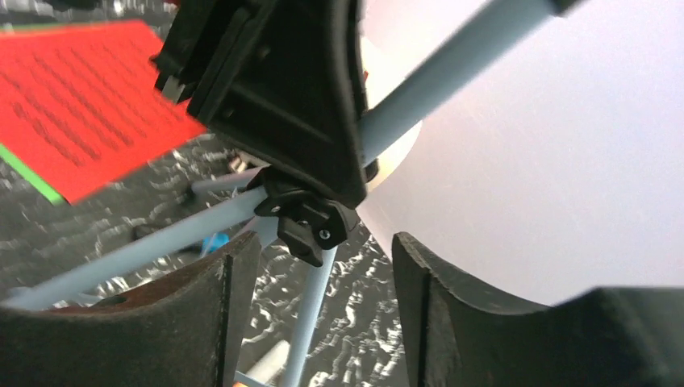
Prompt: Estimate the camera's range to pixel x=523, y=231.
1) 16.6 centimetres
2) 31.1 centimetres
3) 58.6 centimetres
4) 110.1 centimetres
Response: 3

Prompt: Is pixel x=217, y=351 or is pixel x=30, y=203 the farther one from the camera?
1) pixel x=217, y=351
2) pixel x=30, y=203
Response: 2

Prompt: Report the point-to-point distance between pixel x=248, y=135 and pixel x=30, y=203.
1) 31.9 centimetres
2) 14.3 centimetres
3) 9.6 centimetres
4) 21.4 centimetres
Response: 1

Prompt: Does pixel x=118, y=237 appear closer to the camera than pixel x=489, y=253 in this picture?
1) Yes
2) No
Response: 1

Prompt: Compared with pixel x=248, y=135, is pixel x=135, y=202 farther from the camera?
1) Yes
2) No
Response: 1

